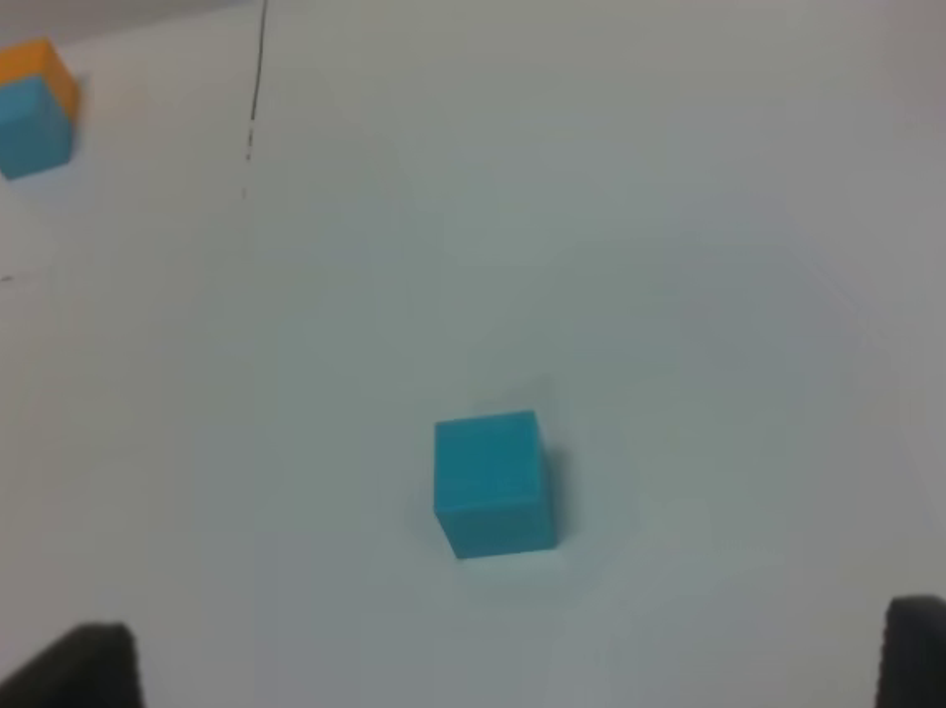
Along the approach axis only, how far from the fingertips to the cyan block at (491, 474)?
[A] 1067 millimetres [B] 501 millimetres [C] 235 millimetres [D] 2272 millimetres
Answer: [C] 235 millimetres
